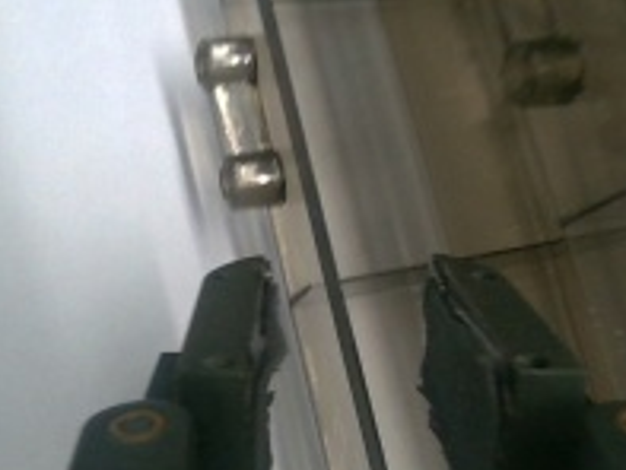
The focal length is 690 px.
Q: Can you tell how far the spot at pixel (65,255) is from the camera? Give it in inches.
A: 5.5
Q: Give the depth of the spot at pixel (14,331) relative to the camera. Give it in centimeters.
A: 13.3
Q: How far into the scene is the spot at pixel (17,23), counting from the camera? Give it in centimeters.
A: 15.0
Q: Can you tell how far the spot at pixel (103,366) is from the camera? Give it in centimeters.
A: 13.6
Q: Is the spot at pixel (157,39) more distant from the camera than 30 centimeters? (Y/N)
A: N
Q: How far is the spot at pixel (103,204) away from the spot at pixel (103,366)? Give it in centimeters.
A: 3.4
